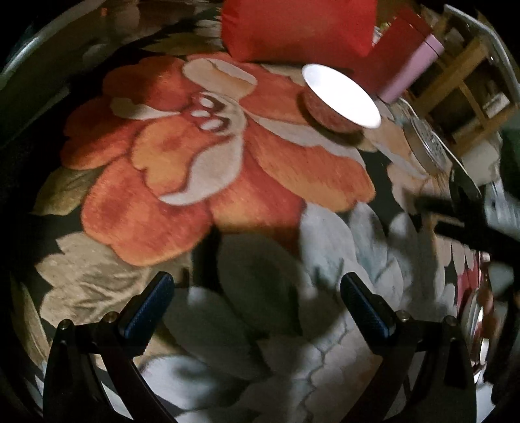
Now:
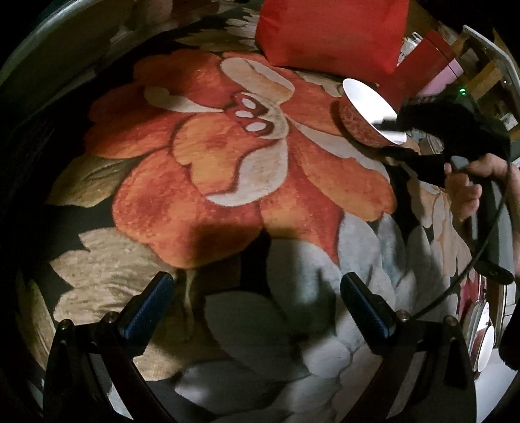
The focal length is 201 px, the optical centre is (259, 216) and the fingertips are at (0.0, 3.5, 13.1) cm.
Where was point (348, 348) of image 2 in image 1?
[318, 348]
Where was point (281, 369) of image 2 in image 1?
[243, 367]
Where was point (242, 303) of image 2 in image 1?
[196, 299]
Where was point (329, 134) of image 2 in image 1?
[292, 123]
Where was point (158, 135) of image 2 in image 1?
[119, 144]
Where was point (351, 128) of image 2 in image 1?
[315, 114]
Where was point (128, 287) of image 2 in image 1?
[95, 284]
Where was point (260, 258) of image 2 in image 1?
[211, 254]
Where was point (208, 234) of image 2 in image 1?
[160, 233]
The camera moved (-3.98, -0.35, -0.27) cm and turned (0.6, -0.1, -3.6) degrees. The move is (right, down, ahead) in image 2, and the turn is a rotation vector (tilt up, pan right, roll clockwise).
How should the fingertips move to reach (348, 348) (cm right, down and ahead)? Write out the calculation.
In image 1: (318, 348)
Lens distortion: too large to triangulate
Estimated depth ≈ 14.8 cm
Right of the camera ≈ 8.6 cm
Down from the camera ≈ 12.7 cm
Offset = (right, down, depth) − fingertips = (8.6, 12.7, 14.8) − (0.0, 3.5, 13.1) = (8.6, 9.2, 1.7) cm
Would closing now pinch that exact spot? no
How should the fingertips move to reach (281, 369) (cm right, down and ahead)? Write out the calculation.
In image 1: (243, 367)
Lens distortion: too large to triangulate
Estimated depth ≈ 12.8 cm
Right of the camera ≈ 1.9 cm
Down from the camera ≈ 12.5 cm
Offset = (right, down, depth) − fingertips = (1.9, 12.5, 12.8) − (0.0, 3.5, 13.1) = (1.9, 9.0, -0.3) cm
Would closing now pinch that exact spot? no
